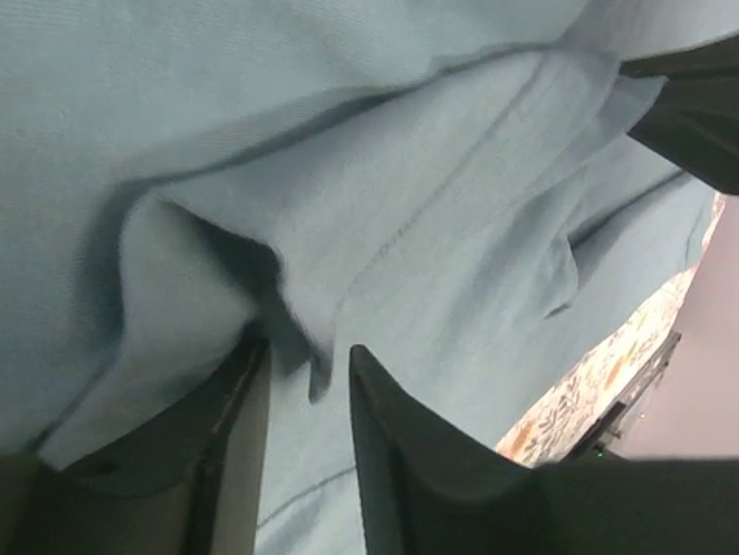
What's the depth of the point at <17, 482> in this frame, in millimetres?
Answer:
31
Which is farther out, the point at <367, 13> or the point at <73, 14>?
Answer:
point at <367, 13>
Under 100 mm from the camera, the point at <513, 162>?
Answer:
No
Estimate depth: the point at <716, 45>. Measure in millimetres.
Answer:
201
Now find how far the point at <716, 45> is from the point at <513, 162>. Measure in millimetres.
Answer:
77
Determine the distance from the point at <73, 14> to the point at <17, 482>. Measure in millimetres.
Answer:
79
